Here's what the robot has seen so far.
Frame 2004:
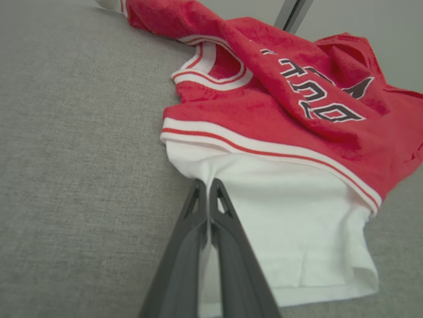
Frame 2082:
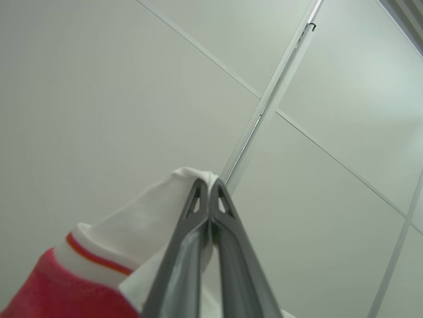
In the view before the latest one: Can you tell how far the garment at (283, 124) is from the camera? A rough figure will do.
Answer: ~18 cm
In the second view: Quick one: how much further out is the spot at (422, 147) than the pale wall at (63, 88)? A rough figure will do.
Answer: ~31 cm
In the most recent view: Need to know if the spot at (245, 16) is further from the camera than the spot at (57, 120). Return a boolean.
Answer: true
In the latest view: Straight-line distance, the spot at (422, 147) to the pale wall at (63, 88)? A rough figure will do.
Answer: ~109 cm
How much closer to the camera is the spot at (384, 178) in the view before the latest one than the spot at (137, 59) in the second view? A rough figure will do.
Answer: 31 cm
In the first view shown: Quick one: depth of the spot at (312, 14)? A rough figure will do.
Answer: ~55 cm
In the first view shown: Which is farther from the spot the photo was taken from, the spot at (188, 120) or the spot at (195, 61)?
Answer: the spot at (195, 61)
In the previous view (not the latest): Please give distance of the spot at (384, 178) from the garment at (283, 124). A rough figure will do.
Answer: ~9 cm
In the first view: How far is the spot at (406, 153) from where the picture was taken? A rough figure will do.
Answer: ~19 cm
